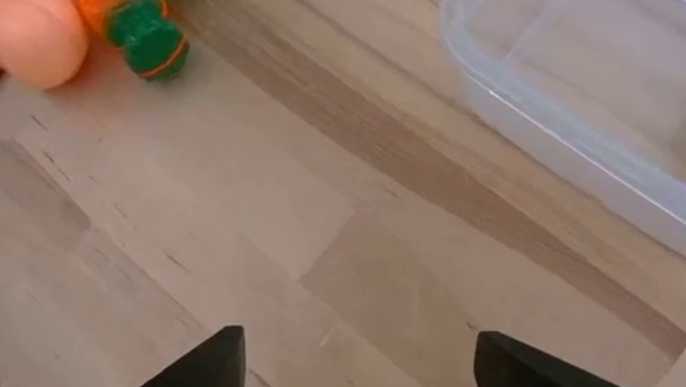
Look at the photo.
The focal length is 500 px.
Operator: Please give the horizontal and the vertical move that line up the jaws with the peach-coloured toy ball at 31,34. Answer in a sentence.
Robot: The horizontal and vertical correction to target the peach-coloured toy ball at 31,34 is 5.7 inches to the left and 3.0 inches up.
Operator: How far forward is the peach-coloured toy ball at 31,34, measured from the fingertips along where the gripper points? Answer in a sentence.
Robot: In the pointing direction, the distance still to close between the jaws and the peach-coloured toy ball at 31,34 is 6.6 inches.
